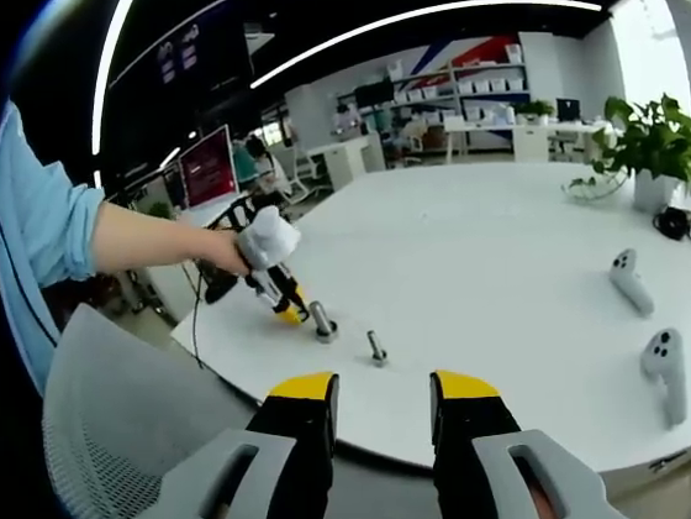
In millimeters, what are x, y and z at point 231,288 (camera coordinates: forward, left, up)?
(653, 308, -77)

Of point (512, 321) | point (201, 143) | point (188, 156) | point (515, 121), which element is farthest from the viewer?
point (515, 121)

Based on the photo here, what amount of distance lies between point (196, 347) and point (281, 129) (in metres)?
6.093

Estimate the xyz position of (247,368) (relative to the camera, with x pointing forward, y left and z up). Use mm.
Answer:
(386, 166, -179)

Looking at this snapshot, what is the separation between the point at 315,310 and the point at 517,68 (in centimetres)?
558.4

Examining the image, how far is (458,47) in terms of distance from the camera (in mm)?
3557

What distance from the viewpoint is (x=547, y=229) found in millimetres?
452

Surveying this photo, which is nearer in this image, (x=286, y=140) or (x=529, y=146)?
(x=529, y=146)

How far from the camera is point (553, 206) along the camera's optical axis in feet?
1.711

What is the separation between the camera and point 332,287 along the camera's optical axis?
518 millimetres

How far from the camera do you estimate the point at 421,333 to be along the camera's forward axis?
1.143 feet

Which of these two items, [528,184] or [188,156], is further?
[188,156]

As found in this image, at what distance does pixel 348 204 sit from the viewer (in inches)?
37.48

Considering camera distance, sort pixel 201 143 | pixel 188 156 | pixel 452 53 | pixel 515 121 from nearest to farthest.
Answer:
pixel 201 143 → pixel 188 156 → pixel 515 121 → pixel 452 53

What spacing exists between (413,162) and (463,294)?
4667 mm

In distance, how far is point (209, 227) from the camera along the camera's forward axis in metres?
0.676

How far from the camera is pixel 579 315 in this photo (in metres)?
0.252

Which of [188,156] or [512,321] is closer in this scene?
[512,321]

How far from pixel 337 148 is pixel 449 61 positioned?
3218 millimetres

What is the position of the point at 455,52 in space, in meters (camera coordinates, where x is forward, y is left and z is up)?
(3.655, -2.064, 4.174)

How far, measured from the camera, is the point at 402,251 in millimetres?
553

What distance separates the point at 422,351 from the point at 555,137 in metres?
4.665

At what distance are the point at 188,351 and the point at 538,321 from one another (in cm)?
65.0
